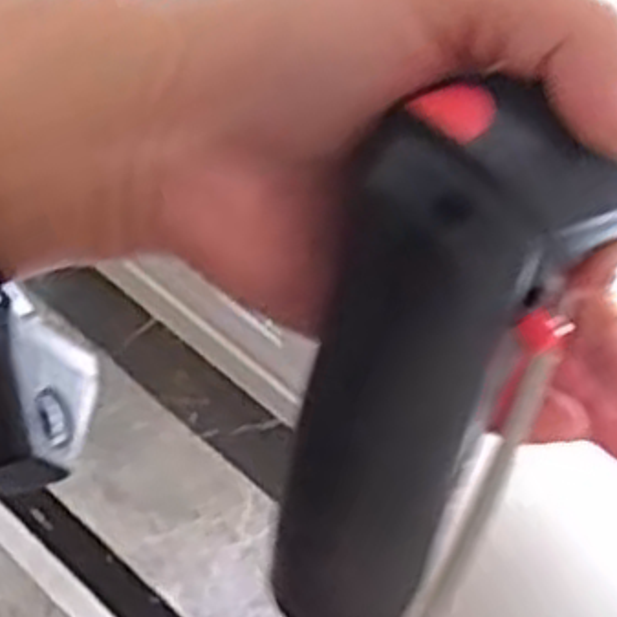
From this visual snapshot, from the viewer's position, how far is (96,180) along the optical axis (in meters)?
0.239

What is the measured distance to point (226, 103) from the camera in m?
0.231

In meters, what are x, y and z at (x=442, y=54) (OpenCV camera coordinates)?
(0.025, -0.047, 0.228)

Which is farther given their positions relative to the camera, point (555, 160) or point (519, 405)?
point (519, 405)

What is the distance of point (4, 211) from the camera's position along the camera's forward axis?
245 mm

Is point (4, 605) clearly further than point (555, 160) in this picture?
Yes

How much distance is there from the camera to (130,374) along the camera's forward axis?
58.89 inches

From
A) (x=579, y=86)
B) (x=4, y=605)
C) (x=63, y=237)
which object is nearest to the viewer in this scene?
(x=579, y=86)

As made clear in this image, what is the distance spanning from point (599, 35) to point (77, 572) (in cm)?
121.3

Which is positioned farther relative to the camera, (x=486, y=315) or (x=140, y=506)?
(x=140, y=506)

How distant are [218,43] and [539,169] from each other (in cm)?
6.4

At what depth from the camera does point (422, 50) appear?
228mm

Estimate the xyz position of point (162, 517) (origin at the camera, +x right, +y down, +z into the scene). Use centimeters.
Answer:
(-15.7, 22.3, 136.3)

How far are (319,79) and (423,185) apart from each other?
2.8 cm

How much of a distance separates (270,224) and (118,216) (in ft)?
0.098

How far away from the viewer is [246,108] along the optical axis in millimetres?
231

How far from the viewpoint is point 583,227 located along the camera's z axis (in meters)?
0.235

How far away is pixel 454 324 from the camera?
23.6 cm

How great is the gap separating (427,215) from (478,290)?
1.9 cm

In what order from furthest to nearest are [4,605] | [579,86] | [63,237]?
1. [4,605]
2. [63,237]
3. [579,86]

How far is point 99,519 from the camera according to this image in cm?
137.2

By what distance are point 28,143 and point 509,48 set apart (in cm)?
9.2

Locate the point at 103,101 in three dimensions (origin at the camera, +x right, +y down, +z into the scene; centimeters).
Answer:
(-3.9, -3.9, 23.6)
